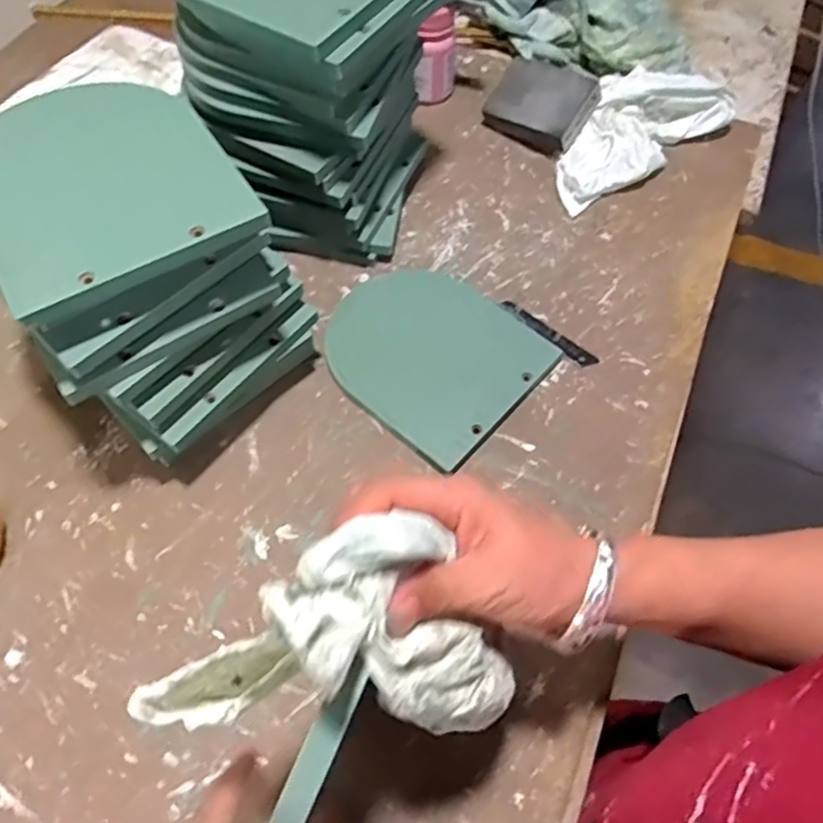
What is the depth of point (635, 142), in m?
0.624
